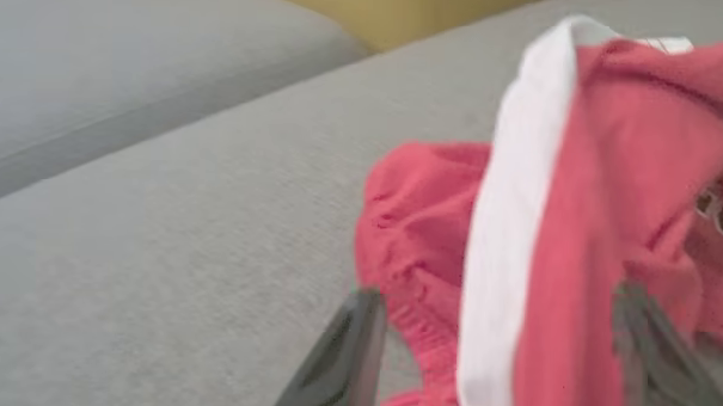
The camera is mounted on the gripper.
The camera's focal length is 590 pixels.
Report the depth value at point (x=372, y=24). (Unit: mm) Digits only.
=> 746
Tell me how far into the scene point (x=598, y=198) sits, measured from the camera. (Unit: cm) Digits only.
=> 15.7
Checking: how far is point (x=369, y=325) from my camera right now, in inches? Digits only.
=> 3.8
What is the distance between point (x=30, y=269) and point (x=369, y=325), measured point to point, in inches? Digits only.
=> 10.1
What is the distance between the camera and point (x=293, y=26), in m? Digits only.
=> 0.706
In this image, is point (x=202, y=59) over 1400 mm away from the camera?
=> No
